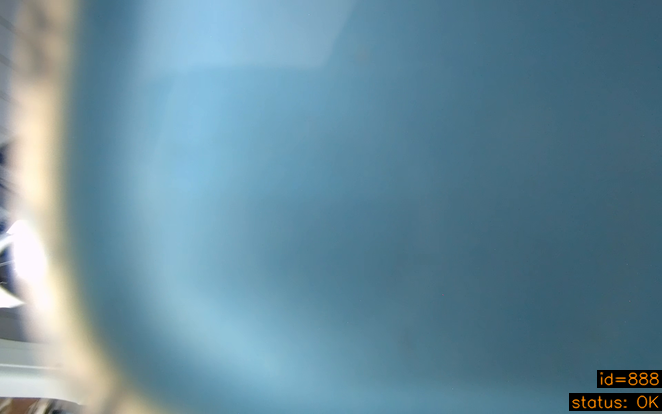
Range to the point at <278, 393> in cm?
7.0 cm or so.
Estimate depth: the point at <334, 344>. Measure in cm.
Depth: 6.7 cm.
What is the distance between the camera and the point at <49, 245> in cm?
The point at <49, 245> sits about 9.4 cm away.
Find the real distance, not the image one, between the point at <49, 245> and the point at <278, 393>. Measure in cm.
10.7 cm or so.
